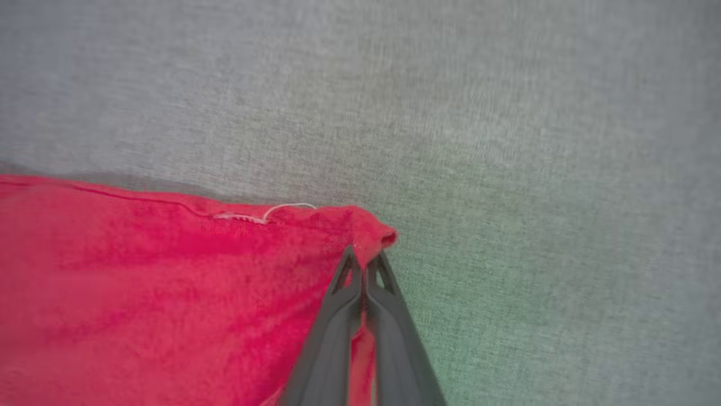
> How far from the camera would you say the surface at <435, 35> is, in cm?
It's roughly 11.8 centimetres from the lens.
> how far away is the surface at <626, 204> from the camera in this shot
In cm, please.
Looks like 11.3 centimetres.
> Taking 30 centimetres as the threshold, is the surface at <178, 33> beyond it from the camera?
no
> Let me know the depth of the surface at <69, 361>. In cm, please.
That's 12.2 centimetres.
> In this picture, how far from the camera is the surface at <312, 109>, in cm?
The camera is 11.9 centimetres from the surface at <312, 109>.
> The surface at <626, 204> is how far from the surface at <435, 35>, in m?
Approximately 0.108 metres.
